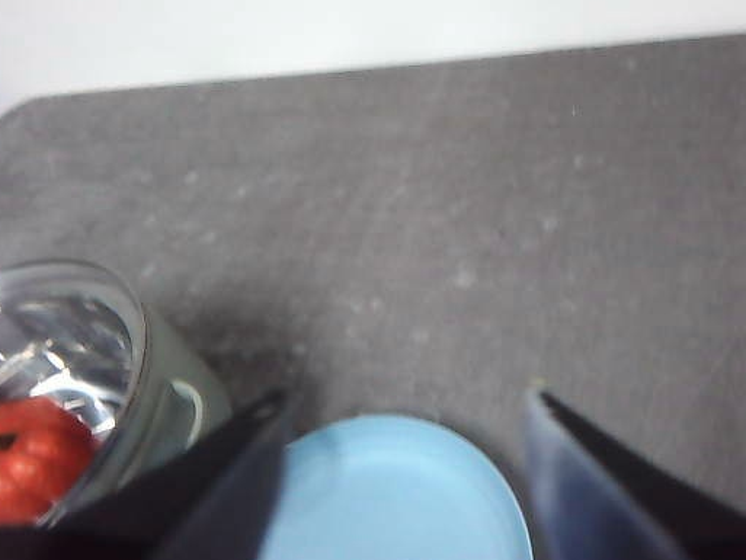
Is the blue plate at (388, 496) positioned less than 50 cm from the arm's fingertips? Write 1 for yes and 0 for no.
1

